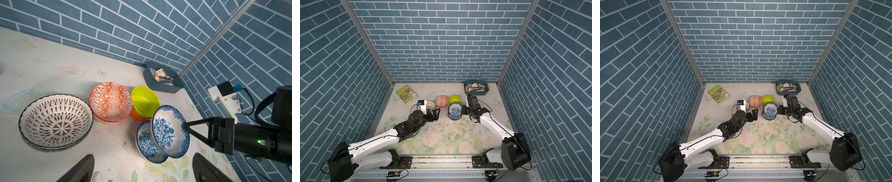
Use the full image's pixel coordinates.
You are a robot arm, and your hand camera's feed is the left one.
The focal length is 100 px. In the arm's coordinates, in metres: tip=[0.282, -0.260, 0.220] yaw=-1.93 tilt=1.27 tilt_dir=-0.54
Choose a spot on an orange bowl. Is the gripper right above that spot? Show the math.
Orange bowl: pixel (136, 116)
Spot straight below the gripper: (94, 180)
Offset right in the picture ≈ 0.074 m
Offset up in the picture ≈ 0.157 m
Picture right, in the arm's axes = (cos(yaw), sin(yaw)) = (cos(-1.93), sin(-1.93)) = (-0.352, -0.936)
Picture up, in the arm's axes = (-sin(yaw), cos(yaw)) = (0.936, -0.352)
Move = offset right × picture right + offset up × picture up = 0.074 × (-0.352, -0.936) + 0.157 × (0.936, -0.352) = (0.121, -0.125) m
Goal = tip + move = (0.282, -0.260) + (0.121, -0.125) = (0.403, -0.385) m
Length of the move = √(0.121² + (-0.125)²) = 0.174 m
Lined up (within 0.02 m)? 0.174 ≥ 0.02, so no
